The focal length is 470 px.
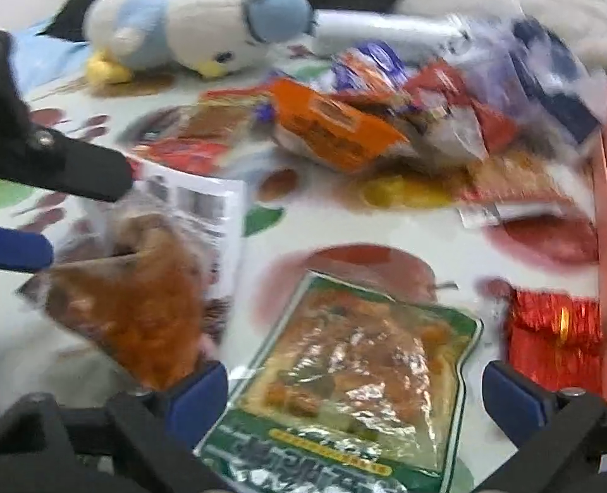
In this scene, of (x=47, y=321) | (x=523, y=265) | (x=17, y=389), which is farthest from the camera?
(x=523, y=265)

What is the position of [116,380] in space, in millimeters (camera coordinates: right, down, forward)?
(-89, 62, 202)

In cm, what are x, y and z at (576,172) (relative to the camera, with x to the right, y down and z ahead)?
(24.3, -6.8, 36.8)

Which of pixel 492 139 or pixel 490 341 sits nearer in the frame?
pixel 490 341

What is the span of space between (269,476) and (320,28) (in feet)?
1.610

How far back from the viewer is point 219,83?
1.603 ft

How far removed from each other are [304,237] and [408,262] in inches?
2.58

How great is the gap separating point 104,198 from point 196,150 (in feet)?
0.727

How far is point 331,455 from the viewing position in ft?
0.585

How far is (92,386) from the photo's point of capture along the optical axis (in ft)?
0.653

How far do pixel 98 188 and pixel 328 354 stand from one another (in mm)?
133

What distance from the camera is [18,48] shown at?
65.6 centimetres

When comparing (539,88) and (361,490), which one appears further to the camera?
(539,88)

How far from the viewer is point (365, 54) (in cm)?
45.0

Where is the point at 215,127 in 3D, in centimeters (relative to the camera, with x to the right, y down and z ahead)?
(-7.5, -9.9, 38.0)

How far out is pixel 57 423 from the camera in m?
0.073

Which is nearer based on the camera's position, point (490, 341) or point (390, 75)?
point (490, 341)

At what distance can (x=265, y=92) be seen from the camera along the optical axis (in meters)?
0.407

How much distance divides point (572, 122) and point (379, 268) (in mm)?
244

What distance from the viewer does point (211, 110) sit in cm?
40.9

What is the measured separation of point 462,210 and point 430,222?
0.030 meters

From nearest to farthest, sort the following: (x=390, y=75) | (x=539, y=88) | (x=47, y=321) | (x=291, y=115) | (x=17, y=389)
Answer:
(x=17, y=389)
(x=47, y=321)
(x=291, y=115)
(x=539, y=88)
(x=390, y=75)

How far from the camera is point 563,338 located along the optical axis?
0.209 m
